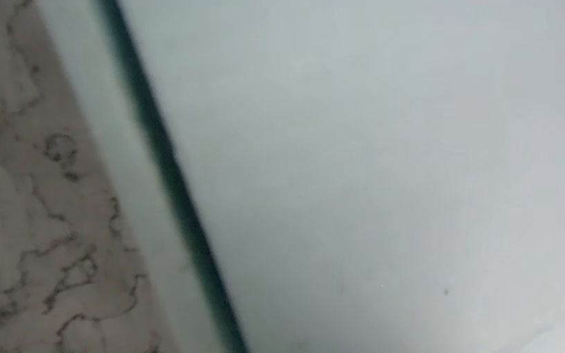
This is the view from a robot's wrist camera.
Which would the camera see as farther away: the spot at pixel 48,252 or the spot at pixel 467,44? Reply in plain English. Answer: Of the pair the spot at pixel 48,252 and the spot at pixel 467,44, the one farther out is the spot at pixel 48,252.
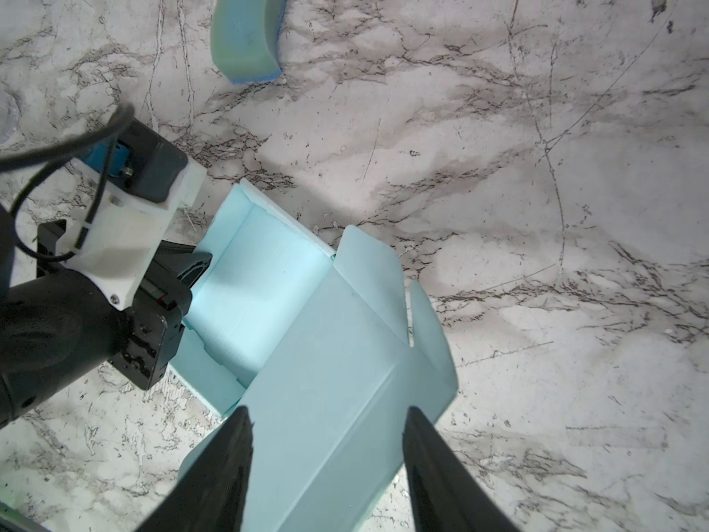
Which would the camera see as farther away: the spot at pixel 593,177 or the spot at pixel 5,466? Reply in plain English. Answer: Of the pair the spot at pixel 593,177 and the spot at pixel 5,466, the one farther out is the spot at pixel 5,466.
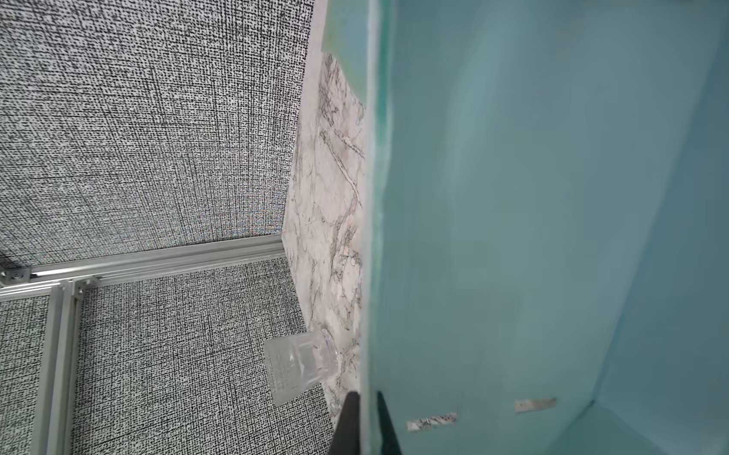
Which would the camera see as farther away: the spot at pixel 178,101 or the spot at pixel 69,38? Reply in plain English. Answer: Of the pair the spot at pixel 178,101 and the spot at pixel 69,38, the one farther out is the spot at pixel 178,101.
